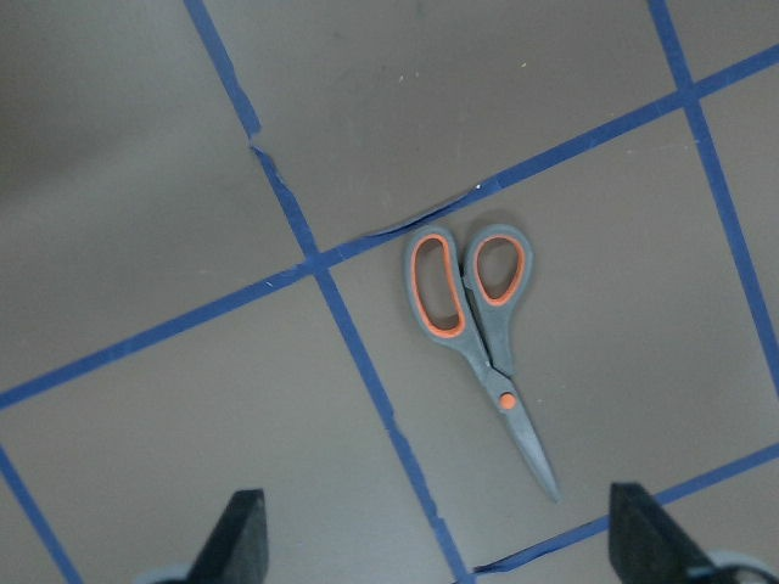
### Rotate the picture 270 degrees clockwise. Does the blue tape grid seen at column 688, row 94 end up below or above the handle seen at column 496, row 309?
Above.

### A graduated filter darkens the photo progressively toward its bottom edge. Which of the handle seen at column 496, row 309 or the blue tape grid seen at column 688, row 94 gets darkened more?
The handle.

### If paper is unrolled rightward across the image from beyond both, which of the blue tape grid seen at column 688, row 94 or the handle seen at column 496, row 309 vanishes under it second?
The blue tape grid.

